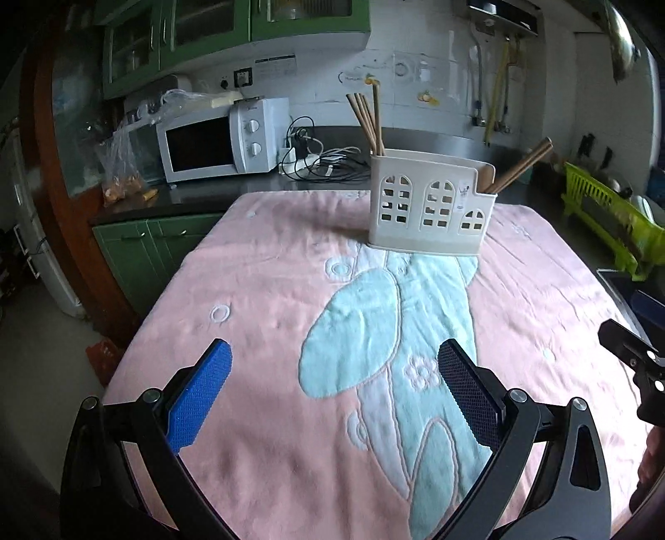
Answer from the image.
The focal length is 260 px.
Report the depth value at the surface at 286,210. (Unit: centimeters) Roughly is fine. roughly 50 centimetres
What's the distance to the surface at 169,171 from the camera position, in centimeters? Roughly is fine. roughly 75 centimetres
Length of the straight line joining the surface at 286,210 and the surface at 435,285, in centimeters? Roughly is fine. roughly 33 centimetres
